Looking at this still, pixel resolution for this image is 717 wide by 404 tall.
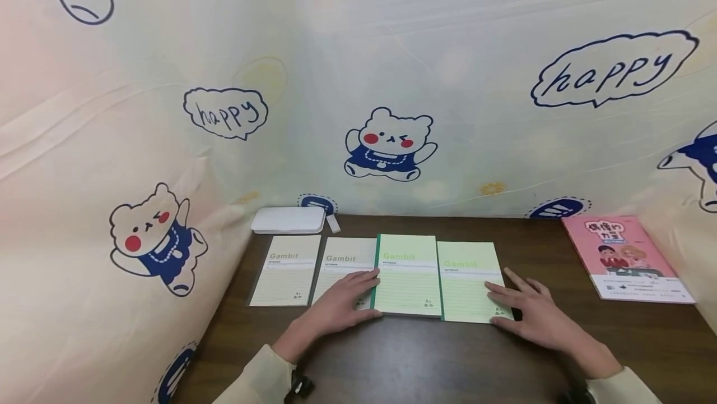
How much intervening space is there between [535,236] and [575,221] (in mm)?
116

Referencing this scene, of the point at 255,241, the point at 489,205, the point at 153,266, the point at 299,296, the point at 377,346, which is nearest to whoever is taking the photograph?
the point at 153,266

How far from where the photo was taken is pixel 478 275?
606 millimetres

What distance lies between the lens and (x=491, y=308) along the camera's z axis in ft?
1.816

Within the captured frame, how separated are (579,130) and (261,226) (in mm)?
789

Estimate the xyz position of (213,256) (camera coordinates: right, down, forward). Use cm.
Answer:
(-34.4, 13.4, 58.5)

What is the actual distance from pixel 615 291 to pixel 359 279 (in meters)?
0.542

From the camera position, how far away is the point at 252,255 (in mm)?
714

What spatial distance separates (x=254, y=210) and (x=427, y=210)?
50.5 cm

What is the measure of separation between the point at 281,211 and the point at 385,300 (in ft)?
1.423

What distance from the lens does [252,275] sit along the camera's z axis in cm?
67.0

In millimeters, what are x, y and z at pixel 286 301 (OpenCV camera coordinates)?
(-188, 255, 605)

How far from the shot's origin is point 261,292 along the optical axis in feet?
2.063

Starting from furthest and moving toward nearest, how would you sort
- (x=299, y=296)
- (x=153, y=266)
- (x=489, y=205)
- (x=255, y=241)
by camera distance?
(x=255, y=241) > (x=489, y=205) > (x=299, y=296) > (x=153, y=266)

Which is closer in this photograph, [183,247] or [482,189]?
[183,247]

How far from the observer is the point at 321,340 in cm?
55.2

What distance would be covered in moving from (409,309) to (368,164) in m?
0.353

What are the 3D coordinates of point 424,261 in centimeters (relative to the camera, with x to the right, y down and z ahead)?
(13.2, 15.7, 62.0)

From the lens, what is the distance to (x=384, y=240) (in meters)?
0.667

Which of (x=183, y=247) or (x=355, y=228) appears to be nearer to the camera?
(x=183, y=247)

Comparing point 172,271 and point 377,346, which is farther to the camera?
point 377,346

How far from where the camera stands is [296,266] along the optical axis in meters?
0.676

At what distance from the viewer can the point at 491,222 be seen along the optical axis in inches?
27.80
